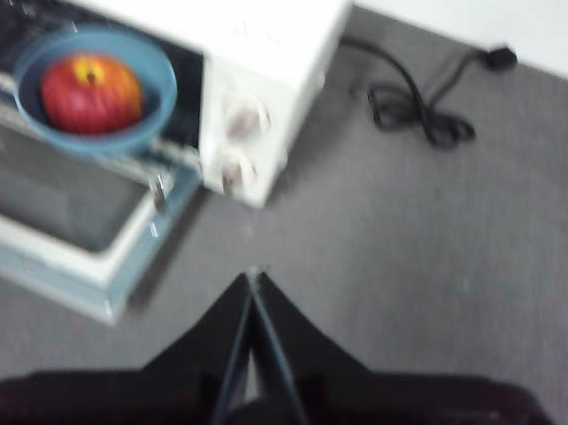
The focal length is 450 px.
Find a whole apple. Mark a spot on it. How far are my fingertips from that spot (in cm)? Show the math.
Where the fingertips would meet: pixel (253, 283), depth ≈ 13.4 cm
Whole apple: pixel (92, 93), depth ≈ 33.2 cm
Ahead = object depth - fingertip depth = 33.2 - 13.4 = 19.8 cm
Right of the fingertips ≈ -11.8 cm
Down from the fingertips ≈ -10.1 cm
Total distance = √(ahead² + right² + down²) = √(19.8² + (-11.8)² + (-10.1)²) = 25.2 cm
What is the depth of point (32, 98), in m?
0.338
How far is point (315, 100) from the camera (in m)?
0.568
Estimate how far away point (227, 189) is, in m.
0.413
